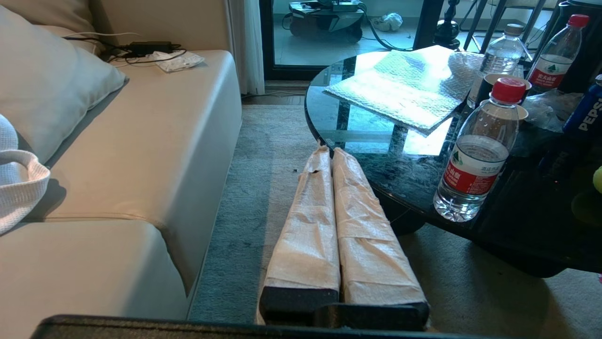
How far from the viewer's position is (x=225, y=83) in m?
0.94

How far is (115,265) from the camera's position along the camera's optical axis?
422mm

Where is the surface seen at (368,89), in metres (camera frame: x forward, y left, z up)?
(0.846, -0.188, 0.241)

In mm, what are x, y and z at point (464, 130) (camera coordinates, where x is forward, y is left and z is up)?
(403, -219, 60)

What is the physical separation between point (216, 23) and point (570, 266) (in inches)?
44.01

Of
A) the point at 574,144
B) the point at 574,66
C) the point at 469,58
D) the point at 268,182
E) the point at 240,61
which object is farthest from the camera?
the point at 240,61

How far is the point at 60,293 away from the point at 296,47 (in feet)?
7.43

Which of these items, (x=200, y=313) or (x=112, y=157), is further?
(x=200, y=313)

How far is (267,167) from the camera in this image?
127.5 centimetres

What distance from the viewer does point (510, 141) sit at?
0.38 m

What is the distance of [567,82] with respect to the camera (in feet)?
2.36

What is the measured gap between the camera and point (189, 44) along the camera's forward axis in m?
1.07

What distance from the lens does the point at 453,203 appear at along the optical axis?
0.45m

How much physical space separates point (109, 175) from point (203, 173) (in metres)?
0.19

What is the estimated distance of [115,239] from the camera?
17.95 inches

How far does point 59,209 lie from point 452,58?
1010 millimetres

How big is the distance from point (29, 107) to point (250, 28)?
4.003 feet

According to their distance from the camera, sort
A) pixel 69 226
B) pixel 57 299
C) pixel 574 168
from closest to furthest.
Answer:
1. pixel 57 299
2. pixel 69 226
3. pixel 574 168

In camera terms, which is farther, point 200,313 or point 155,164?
point 200,313

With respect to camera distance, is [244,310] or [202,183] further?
[244,310]

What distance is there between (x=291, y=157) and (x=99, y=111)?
0.76m

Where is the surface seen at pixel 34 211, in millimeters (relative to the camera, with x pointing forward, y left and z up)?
(503, 443, -59)

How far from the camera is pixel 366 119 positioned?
71.9cm
